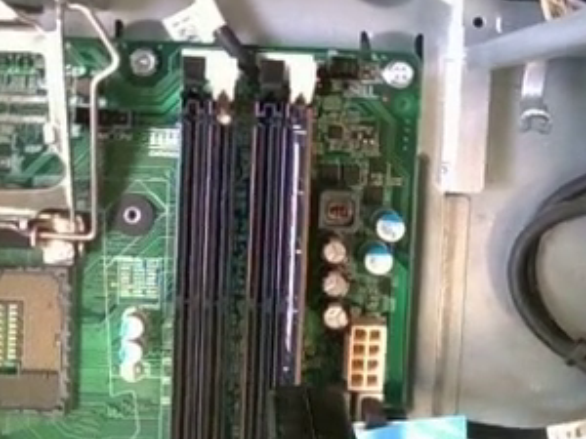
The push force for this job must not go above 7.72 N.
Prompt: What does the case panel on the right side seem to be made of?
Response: Bare grey metal

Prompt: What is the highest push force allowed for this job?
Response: The highest push force allowed is 7.72 N.

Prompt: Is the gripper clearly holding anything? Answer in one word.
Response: No

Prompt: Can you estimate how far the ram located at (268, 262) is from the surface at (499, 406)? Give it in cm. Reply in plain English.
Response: Measured point to point, the surface at (499, 406) and the ram located at (268, 262) are 9.1 centimeters apart.

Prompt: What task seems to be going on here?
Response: It looks like work on the inside of a computer, perhaps fitting or removing memory modules.

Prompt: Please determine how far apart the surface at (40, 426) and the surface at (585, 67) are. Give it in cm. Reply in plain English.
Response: The actual distance between the surface at (40, 426) and the surface at (585, 67) is close to 19.3 centimeters.

